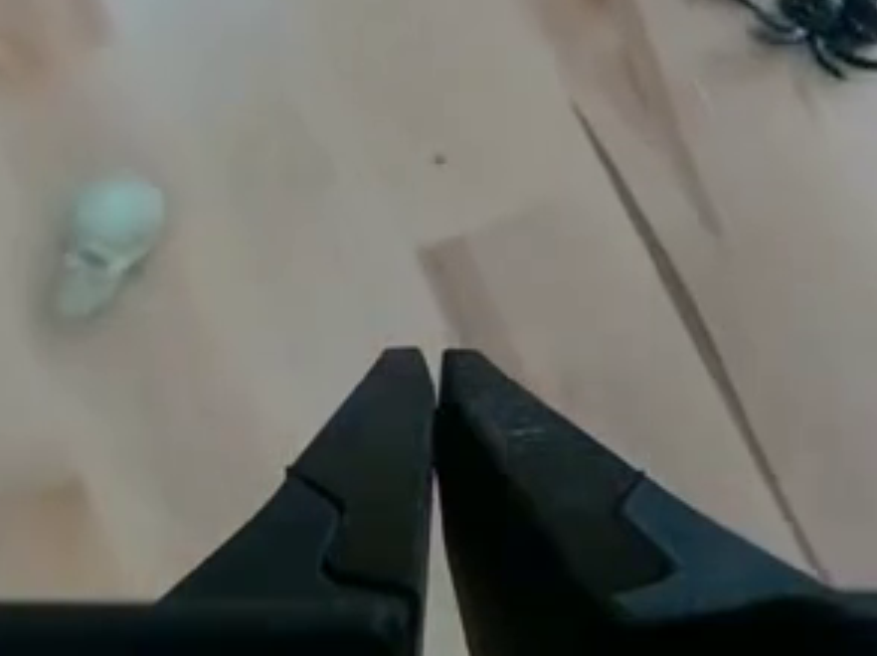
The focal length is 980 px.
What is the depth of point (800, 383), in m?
0.19
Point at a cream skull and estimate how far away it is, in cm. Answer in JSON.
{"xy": [111, 246], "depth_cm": 20.8}
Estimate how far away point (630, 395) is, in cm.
19.3
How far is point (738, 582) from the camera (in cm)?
6.1
